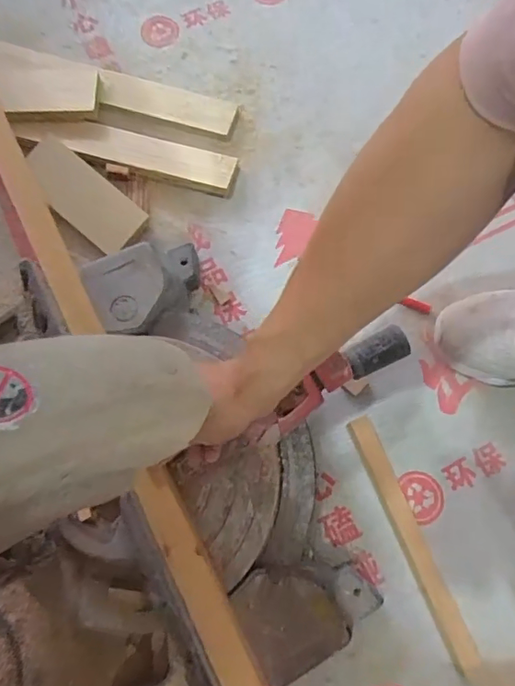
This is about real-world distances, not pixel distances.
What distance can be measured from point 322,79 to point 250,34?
117 millimetres

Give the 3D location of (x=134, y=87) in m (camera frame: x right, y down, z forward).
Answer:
(-0.156, -0.325, 0.656)

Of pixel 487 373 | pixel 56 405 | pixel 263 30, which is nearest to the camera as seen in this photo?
pixel 56 405

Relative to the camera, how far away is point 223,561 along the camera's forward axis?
0.459 metres

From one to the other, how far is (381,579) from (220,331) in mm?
301

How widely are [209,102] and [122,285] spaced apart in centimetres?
28.9

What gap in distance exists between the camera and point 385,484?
0.548m

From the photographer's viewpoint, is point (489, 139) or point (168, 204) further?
point (168, 204)

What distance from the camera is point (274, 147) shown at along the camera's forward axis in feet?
2.148

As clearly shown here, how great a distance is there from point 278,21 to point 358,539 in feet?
2.163

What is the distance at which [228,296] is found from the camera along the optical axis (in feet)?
1.980

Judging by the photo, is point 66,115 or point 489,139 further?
point 66,115

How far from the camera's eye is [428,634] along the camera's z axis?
1.655 feet

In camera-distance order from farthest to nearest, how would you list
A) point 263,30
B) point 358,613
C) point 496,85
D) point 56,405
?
point 263,30, point 358,613, point 496,85, point 56,405

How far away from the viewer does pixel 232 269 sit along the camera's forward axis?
2.007 feet

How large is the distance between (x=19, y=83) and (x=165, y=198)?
0.751 feet

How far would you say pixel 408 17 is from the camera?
69.9cm

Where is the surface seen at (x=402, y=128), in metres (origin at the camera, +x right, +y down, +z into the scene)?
(0.075, -0.112, 0.268)

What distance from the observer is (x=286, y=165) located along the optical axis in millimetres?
649

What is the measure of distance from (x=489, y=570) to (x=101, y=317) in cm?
47.1

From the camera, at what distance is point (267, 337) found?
14.64 inches

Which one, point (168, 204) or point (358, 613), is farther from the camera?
point (168, 204)

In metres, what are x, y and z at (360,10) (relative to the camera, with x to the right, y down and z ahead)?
(0.140, -0.450, 0.698)
